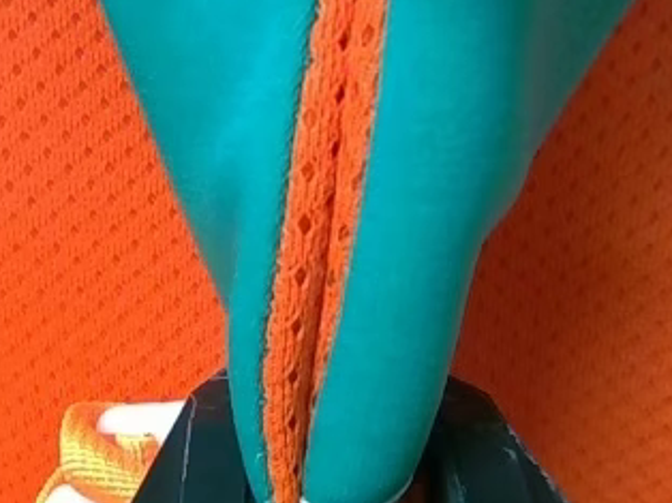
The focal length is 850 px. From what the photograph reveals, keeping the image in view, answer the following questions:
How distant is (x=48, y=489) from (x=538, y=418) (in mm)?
80

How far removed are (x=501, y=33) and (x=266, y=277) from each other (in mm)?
29

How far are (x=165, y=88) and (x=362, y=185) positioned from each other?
0.082 feet

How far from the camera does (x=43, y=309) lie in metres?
0.132

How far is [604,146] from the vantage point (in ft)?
0.356

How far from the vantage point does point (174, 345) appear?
13.0 centimetres

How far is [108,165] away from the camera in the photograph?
12.1 centimetres

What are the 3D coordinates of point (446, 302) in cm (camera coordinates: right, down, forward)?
(1.0, 0.5, 7.9)

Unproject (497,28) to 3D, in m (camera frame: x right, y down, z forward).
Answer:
(0.013, -0.017, 0.070)

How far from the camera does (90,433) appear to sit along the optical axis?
0.130 metres

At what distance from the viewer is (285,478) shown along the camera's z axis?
8.2 centimetres

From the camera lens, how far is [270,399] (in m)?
0.081

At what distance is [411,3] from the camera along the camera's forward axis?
2.70 inches

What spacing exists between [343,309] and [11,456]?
0.309ft

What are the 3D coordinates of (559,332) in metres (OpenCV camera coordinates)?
(0.031, 0.011, 0.119)

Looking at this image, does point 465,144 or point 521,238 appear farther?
point 521,238

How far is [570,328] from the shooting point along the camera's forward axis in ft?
0.390

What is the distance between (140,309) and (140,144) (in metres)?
0.026

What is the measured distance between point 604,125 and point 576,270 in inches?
0.77

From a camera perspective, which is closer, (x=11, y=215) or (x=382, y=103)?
(x=382, y=103)

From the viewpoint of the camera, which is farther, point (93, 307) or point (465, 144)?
point (93, 307)
